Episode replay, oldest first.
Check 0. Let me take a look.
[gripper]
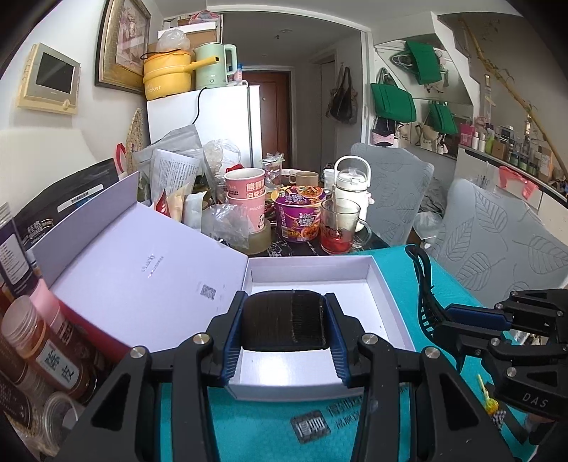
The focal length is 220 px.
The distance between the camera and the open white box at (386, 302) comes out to 29.4 cm.
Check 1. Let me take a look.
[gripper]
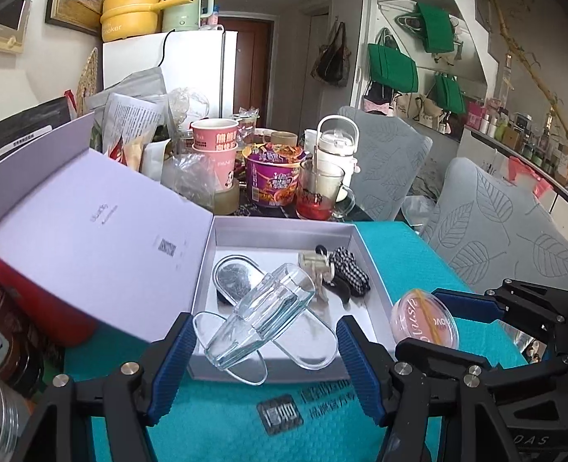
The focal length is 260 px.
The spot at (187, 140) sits 59.0 cm from the camera.
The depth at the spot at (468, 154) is 129.7 cm.
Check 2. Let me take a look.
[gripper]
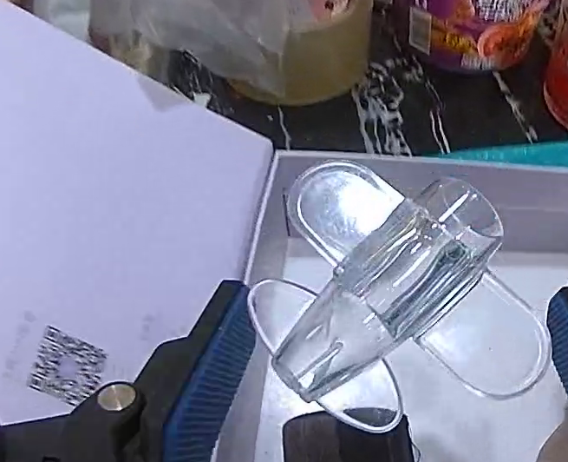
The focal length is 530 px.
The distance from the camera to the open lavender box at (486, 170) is 19.8 cm.
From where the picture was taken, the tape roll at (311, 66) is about 30.7 cm away.
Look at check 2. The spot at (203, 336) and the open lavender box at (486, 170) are 14.3 cm apart.
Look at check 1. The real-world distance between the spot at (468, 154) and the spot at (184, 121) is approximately 164.4 cm.
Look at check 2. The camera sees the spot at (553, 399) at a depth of 19.1 cm.
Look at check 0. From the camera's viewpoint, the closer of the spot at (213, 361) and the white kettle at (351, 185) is the spot at (213, 361).
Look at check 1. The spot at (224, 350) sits 9.5 cm from the camera.
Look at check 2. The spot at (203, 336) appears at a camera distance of 10.1 cm.
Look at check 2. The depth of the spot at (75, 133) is 16.6 cm.
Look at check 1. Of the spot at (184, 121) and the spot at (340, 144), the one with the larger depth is the spot at (184, 121).
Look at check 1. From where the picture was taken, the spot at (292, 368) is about 21.1 cm away.
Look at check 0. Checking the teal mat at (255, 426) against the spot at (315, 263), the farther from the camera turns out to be the spot at (315, 263).
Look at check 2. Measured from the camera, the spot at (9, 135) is 15.3 cm away.
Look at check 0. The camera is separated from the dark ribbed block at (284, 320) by 8.6 cm.
